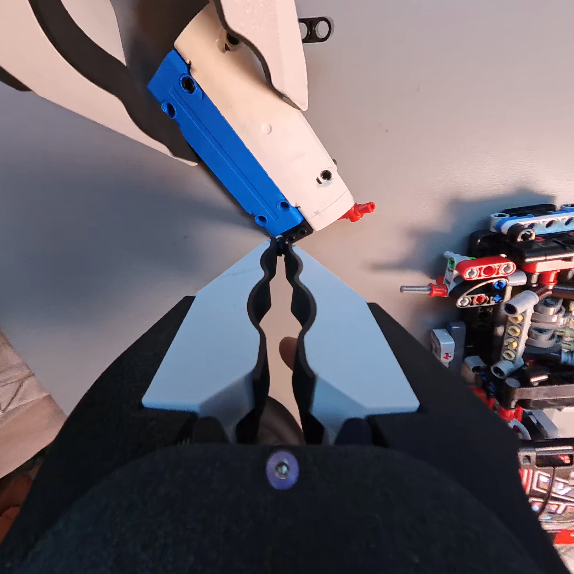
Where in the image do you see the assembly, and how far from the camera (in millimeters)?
(275, 157), 124 millimeters

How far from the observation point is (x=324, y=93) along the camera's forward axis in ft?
0.417

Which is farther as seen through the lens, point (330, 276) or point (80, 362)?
point (80, 362)

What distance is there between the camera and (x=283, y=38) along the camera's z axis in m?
0.085

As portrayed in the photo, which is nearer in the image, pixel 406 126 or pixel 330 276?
pixel 330 276

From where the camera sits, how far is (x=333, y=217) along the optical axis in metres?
0.139

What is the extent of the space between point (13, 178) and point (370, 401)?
209mm

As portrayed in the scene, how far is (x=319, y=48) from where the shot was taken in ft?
0.390

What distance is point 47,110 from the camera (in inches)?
5.34

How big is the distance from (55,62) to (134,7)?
63 millimetres

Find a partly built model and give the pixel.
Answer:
(540, 297)

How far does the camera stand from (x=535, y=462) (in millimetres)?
143

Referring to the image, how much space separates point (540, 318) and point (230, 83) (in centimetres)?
17.9

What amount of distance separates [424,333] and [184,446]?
0.176 meters

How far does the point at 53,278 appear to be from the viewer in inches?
7.26

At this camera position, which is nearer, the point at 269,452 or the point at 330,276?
the point at 269,452

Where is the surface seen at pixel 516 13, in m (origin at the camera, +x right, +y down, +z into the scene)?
(0.094, -0.112, 0.110)

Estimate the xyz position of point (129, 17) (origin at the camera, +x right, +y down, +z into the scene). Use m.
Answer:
(-0.068, -0.117, 0.116)

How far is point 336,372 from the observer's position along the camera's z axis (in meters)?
0.072

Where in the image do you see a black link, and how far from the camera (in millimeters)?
(316, 29), 112 millimeters
